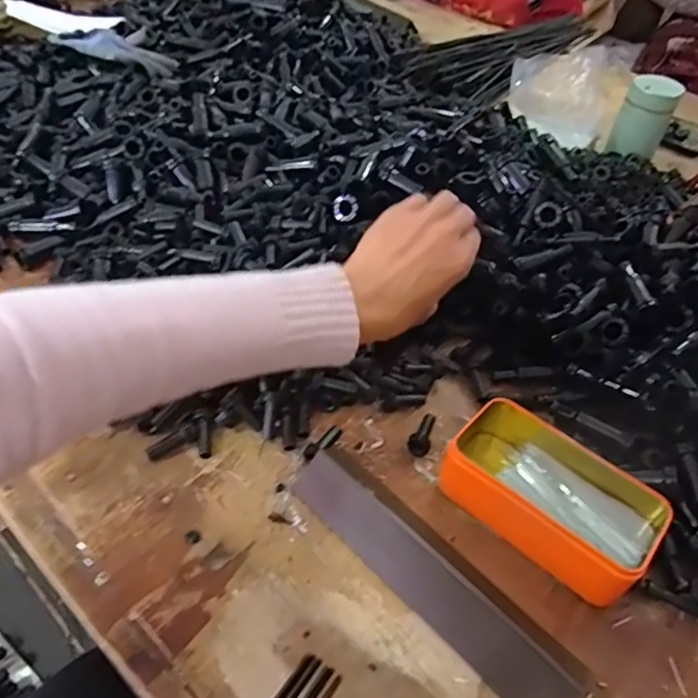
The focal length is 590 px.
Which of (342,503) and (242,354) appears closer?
(242,354)

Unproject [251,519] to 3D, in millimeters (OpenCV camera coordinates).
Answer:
(-70, 122, 421)

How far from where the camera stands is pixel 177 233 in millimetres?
559

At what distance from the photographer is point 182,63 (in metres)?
0.86

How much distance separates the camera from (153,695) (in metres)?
0.34

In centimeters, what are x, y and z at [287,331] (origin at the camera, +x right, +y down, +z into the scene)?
(-3.7, -1.1, 35.5)

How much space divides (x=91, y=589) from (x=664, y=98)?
2.655 ft

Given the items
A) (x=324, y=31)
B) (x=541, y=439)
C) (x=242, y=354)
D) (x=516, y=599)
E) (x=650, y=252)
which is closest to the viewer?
(x=242, y=354)

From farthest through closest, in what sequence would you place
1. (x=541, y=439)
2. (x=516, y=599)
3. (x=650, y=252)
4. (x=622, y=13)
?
(x=622, y=13), (x=650, y=252), (x=541, y=439), (x=516, y=599)

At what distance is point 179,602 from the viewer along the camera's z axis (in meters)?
0.38

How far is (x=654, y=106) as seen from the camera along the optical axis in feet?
2.44

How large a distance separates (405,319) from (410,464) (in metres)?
0.12

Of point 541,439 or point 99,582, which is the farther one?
point 541,439

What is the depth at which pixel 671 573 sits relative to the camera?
15.67 inches

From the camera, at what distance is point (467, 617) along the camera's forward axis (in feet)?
1.23

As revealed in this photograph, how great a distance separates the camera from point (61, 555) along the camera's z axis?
0.39 meters

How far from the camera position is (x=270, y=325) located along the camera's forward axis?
0.35 meters

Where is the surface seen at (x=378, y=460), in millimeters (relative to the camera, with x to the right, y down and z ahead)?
(23, 88, 463)

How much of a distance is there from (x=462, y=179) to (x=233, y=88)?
1.028ft

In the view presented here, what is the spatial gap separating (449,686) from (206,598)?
0.16 metres

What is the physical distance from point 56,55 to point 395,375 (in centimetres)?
70.0

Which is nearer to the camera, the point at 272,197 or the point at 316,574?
the point at 316,574

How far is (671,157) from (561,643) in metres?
0.73
